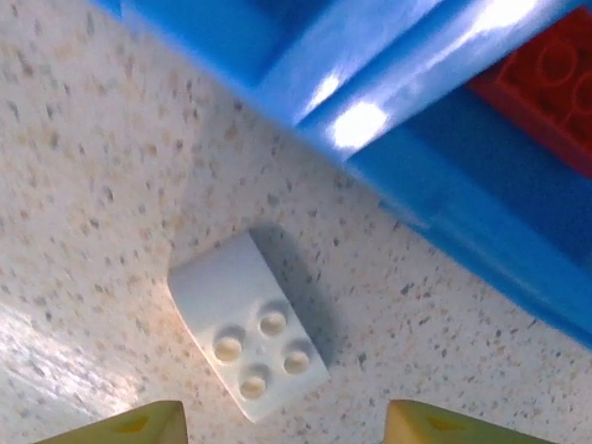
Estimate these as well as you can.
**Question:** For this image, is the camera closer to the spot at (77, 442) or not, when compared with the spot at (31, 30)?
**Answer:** yep

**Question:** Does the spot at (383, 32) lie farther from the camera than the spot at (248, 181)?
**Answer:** nope

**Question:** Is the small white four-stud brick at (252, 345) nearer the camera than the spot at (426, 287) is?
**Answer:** yep

